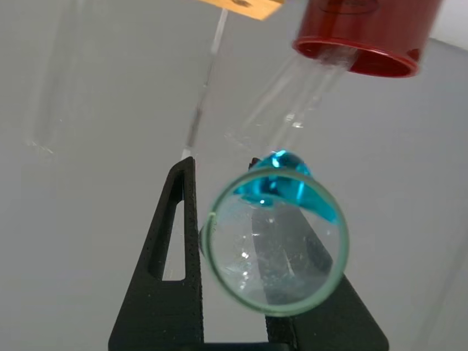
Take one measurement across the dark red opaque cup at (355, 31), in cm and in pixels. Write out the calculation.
True span ≈ 7.4 cm
Edges: (299, 31), (429, 31)
Span in pixels = 429 − 299 = 130 px
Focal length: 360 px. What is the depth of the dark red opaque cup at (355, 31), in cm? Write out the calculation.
Distance from the camera = focal length × true span / span in pixels = 360 × 7.4 / 130 = 20.5 cm
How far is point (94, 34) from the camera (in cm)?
37.2
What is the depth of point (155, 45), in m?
0.384
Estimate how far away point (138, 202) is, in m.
0.422
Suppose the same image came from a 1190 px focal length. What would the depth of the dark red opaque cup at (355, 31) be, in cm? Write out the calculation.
Distance from the camera = focal length × true span / span in pixels = 1190 × 7.4 / 130 = 67.7 cm
